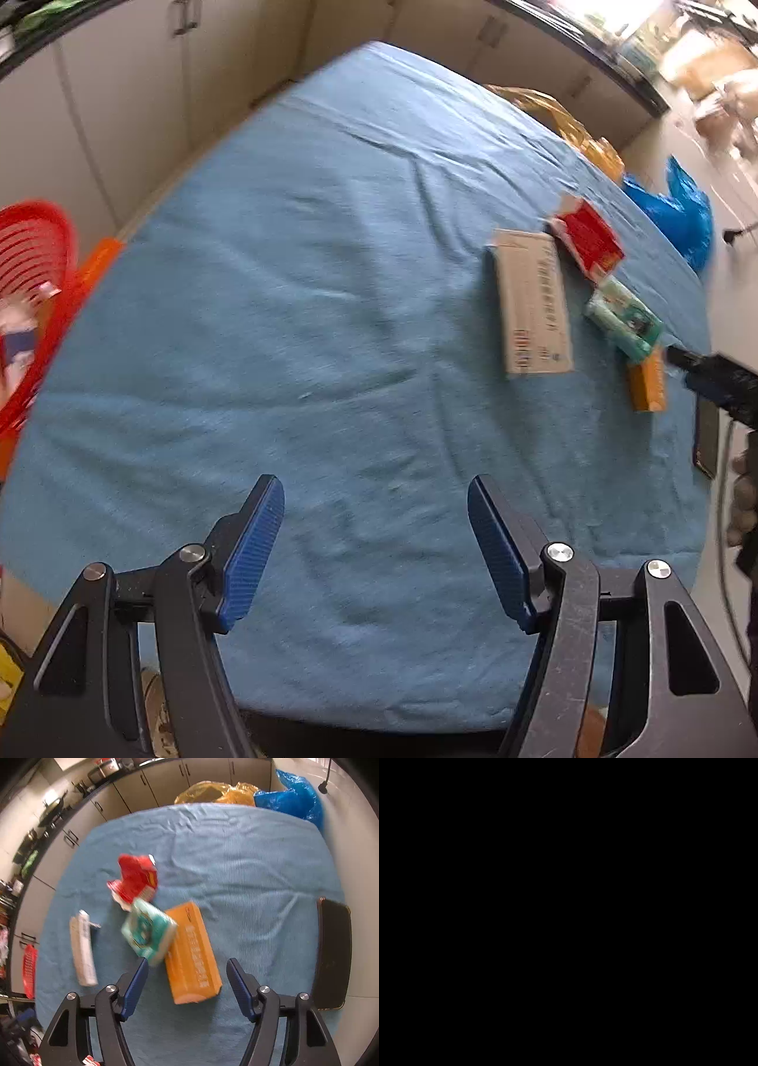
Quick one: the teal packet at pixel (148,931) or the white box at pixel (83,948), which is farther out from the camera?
The white box, by depth.
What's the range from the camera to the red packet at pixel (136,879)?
It's about 206mm away.
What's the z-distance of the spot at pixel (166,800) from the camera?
Around 1041mm.
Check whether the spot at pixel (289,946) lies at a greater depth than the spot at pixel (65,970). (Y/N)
N.
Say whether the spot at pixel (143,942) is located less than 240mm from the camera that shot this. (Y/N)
Y.
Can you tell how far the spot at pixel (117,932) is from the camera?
Roughly 217mm from the viewpoint.
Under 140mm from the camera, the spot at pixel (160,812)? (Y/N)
N.
